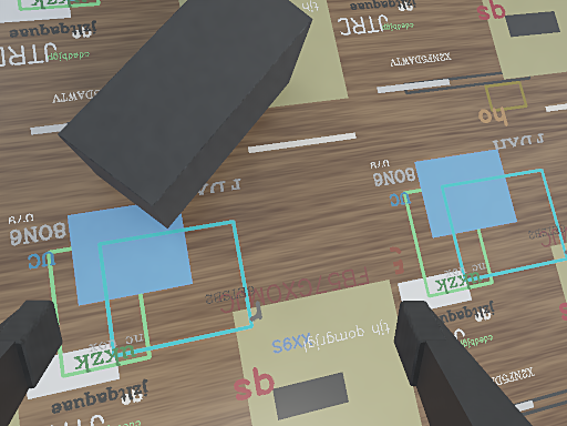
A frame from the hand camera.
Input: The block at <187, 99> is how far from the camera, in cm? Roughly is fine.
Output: That's 21 cm.
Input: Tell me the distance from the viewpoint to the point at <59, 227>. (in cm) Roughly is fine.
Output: Estimated at 25 cm.
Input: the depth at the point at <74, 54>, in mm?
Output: I'd say 274 mm.
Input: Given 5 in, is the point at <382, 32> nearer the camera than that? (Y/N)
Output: N
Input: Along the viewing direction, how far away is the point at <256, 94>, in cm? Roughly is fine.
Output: It's roughly 23 cm from the lens.
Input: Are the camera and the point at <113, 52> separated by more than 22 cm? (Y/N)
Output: Y
